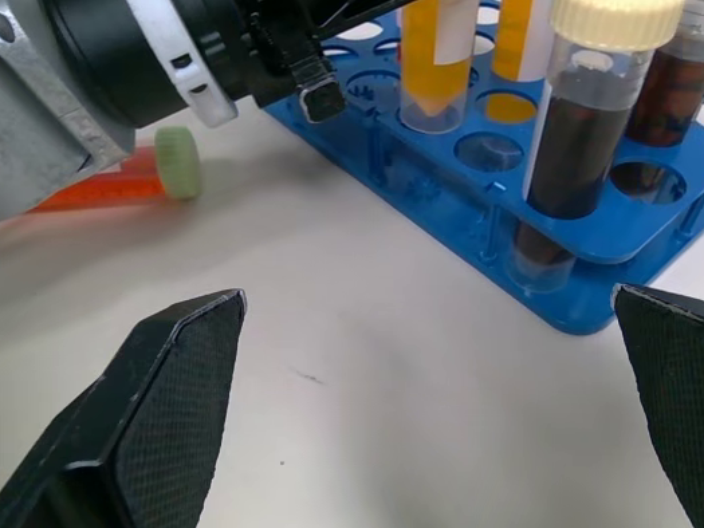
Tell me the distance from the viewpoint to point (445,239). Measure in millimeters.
239 mm
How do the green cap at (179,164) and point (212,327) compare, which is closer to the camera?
point (212,327)
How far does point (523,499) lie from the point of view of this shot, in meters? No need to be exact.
0.16 m
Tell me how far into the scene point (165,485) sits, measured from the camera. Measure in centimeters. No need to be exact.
7 cm
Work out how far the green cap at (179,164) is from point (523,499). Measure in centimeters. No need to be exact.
20 cm
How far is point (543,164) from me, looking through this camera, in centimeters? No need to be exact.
18 cm
